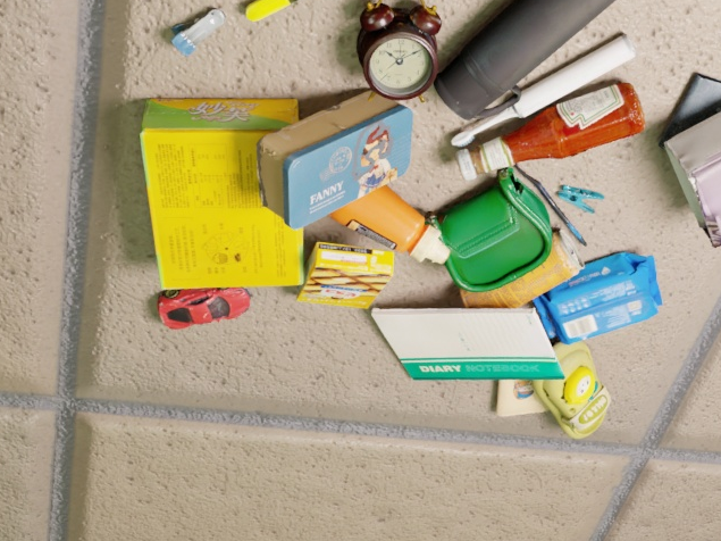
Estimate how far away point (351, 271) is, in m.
1.171
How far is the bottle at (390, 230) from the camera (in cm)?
114.2
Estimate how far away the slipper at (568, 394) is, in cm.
136.8
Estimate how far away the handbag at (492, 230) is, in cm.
119.3
